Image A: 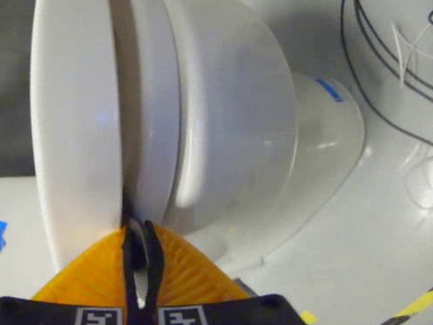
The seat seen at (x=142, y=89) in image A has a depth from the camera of twelve centimetres.
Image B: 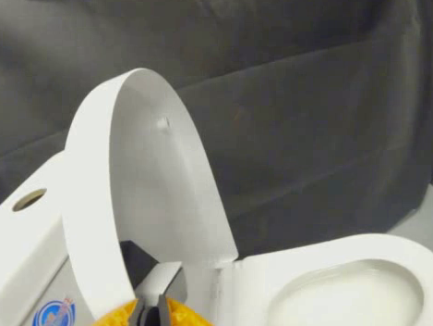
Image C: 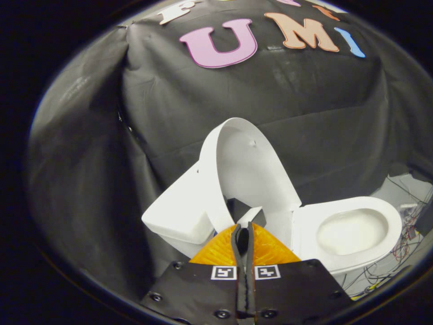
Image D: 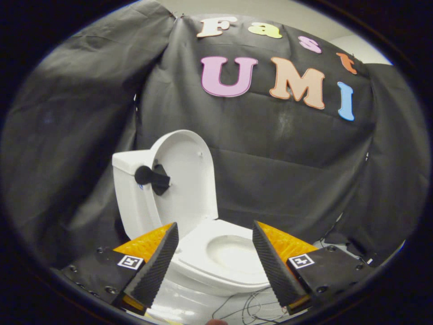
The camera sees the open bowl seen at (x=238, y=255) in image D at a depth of forty-seven centimetres.
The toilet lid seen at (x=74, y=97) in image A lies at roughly ten centimetres from the camera.
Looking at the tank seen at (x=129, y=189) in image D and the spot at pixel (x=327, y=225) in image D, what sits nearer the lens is the tank seen at (x=129, y=189) in image D.
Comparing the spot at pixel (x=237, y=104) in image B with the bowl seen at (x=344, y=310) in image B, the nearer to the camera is the bowl seen at (x=344, y=310) in image B.
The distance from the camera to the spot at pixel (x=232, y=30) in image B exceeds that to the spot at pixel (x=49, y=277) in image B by thirty-eight centimetres.
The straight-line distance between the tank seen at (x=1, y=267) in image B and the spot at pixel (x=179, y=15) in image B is fifty-seven centimetres.
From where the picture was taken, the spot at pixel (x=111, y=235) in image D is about forty-two centimetres away.
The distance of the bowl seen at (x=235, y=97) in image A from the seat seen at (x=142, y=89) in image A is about five centimetres.
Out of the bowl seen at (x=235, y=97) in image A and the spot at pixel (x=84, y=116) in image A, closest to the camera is the spot at pixel (x=84, y=116) in image A.
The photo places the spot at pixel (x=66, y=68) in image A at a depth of ten centimetres.
